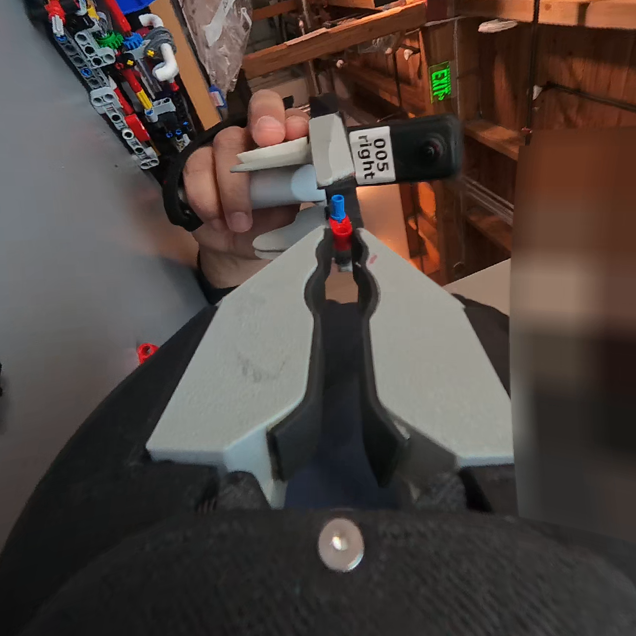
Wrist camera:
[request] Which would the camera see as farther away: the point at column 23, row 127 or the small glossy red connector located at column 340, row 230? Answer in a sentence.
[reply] Of the point at column 23, row 127 and the small glossy red connector located at column 340, row 230, the one farther from the camera is the point at column 23, row 127.
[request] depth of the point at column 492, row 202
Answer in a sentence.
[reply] In this image, the depth of the point at column 492, row 202 is roughly 373.6cm.
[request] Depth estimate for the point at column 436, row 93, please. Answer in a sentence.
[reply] From where the picture was taken, the point at column 436, row 93 is about 386.2cm away.
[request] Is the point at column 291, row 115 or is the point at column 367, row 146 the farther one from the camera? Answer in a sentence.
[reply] For the point at column 291, row 115 versus the point at column 367, row 146, the deeper object is the point at column 367, row 146.
